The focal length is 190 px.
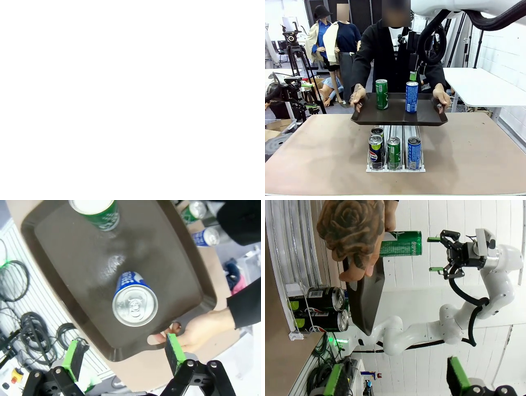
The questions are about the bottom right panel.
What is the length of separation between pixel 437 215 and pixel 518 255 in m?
1.444

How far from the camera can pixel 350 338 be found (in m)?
0.995

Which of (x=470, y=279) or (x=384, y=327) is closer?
(x=384, y=327)

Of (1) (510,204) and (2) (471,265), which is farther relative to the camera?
(1) (510,204)

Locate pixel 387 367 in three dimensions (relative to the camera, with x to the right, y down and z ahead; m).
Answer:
(-0.116, 0.989, 2.564)

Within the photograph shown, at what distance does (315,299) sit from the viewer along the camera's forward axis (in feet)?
1.277

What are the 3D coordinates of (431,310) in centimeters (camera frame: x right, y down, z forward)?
(41.3, 14.6, 213.9)

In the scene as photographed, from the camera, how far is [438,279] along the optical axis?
79.86 inches

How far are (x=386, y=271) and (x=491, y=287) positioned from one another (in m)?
1.528

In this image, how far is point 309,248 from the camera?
52.6cm

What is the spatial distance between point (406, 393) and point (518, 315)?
2.058 metres

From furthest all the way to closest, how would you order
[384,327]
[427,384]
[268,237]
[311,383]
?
[427,384] > [384,327] > [311,383] > [268,237]

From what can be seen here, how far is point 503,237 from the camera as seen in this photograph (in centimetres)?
183.1

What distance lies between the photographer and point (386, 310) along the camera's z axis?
2.164 metres

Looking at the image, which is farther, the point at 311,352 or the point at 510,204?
the point at 510,204

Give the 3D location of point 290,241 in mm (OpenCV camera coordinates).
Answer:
(-271, -147, 423)

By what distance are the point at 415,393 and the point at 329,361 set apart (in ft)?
7.616

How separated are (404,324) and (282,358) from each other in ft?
6.199

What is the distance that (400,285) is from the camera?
6.796 feet

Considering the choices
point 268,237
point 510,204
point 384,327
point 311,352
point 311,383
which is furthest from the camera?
point 510,204

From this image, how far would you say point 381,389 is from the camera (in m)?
2.763

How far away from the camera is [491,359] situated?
250.5 cm

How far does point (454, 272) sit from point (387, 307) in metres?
1.642
